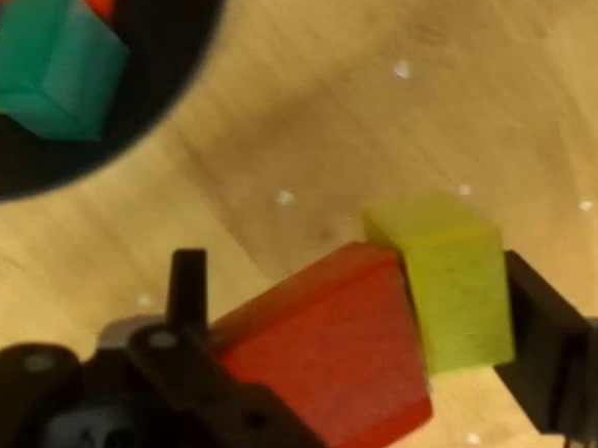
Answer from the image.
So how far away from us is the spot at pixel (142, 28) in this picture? It's roughly 28.1 cm from the lens.
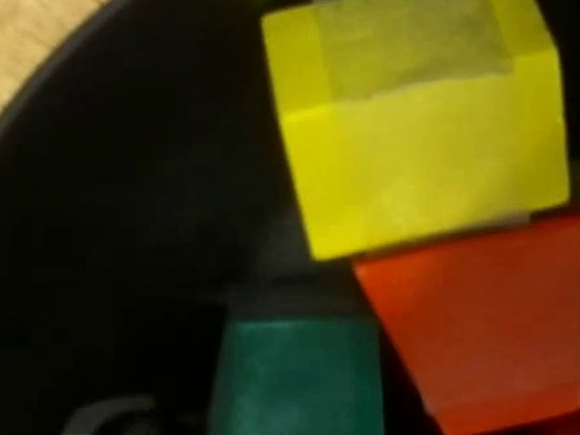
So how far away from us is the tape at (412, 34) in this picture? It's roughly 13.1 cm from the lens.
